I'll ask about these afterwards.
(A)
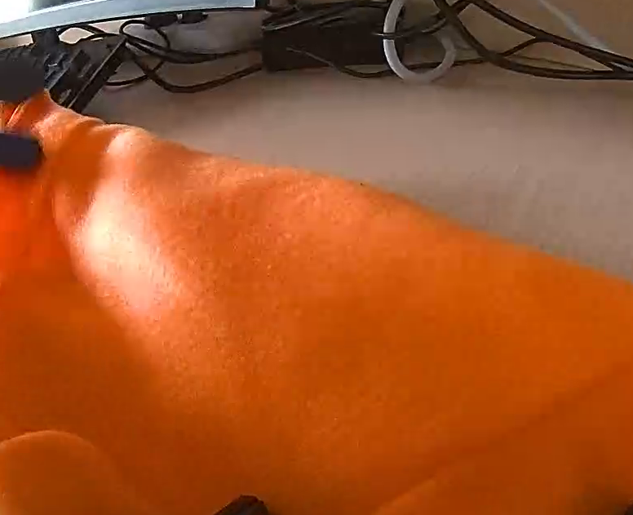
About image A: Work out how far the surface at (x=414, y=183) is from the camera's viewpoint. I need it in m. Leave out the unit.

0.303

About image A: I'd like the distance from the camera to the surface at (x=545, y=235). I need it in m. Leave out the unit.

0.252

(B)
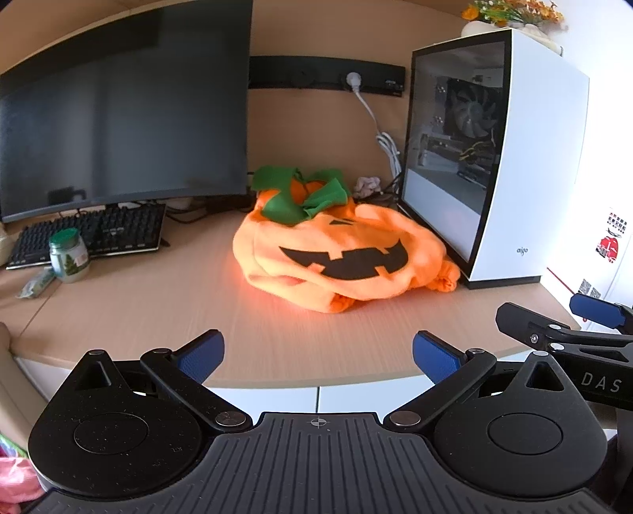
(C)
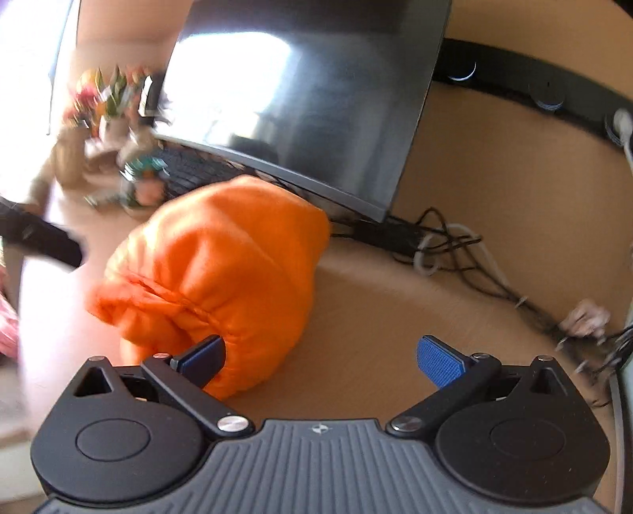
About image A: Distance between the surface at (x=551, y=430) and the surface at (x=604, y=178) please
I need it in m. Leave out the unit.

0.216

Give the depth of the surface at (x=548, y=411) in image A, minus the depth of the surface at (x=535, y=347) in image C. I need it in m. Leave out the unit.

-0.198

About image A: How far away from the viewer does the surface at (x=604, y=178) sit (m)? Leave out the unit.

0.285

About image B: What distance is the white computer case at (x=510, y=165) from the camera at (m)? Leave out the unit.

0.316

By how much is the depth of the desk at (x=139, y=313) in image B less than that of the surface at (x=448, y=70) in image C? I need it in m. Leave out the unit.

0.078

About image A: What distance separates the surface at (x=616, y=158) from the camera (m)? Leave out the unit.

0.301

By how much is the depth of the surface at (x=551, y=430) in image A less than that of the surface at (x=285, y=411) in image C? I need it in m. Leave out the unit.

0.079

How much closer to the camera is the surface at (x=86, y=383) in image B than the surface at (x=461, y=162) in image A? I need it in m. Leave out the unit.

0.253

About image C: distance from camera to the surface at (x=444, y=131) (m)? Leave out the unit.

0.419

